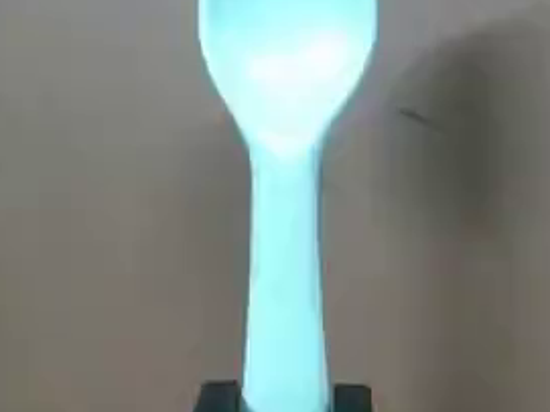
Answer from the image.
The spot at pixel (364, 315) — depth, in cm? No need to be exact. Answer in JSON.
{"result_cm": 19}
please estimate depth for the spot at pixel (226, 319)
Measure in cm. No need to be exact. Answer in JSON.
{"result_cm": 21}
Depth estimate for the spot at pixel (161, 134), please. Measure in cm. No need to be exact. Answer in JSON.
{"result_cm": 20}
